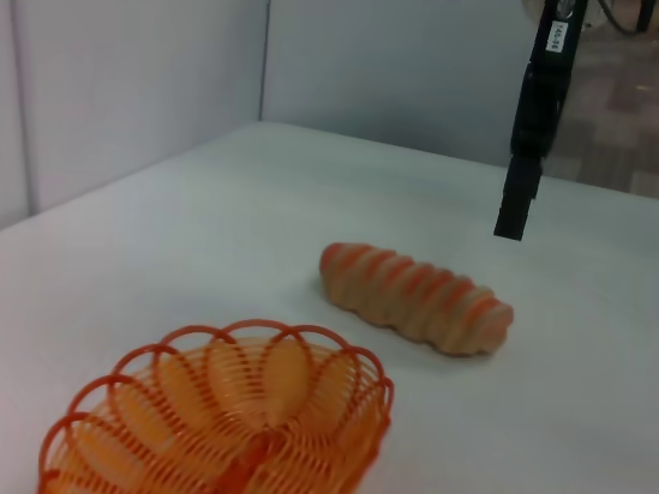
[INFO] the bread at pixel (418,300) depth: 46.1 cm.
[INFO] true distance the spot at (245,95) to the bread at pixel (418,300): 49.0 cm.
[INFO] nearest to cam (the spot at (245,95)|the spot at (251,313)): The spot at (251,313).
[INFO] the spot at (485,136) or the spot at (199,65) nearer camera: The spot at (199,65).
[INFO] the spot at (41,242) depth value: 55.7 cm.
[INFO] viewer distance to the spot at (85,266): 52.9 cm.
